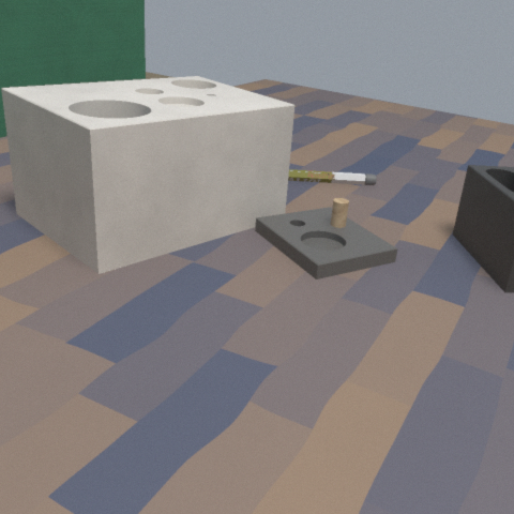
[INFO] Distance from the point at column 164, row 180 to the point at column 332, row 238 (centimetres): 10.0 cm
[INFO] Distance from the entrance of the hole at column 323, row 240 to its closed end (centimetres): 0.4 cm
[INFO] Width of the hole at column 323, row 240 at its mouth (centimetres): 2.5 cm
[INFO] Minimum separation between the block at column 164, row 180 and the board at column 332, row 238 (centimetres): 0.4 cm
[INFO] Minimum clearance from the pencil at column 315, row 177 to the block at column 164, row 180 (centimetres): 3.8 cm
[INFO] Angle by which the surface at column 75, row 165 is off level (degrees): 90 deg
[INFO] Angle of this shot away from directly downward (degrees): 64 deg
